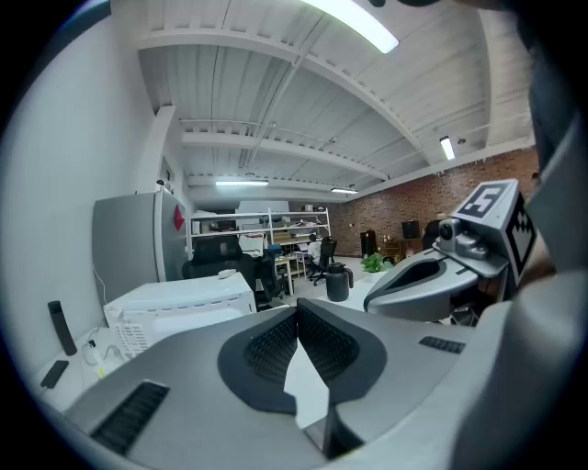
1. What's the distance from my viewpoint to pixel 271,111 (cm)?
roughly 144.9 centimetres
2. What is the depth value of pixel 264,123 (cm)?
roughly 168.7 centimetres
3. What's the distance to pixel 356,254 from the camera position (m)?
roughly 5.466 metres
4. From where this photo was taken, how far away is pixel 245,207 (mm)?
roughly 4272 millimetres
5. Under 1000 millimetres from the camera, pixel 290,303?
nope
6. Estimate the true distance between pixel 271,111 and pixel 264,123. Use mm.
roughly 279 millimetres
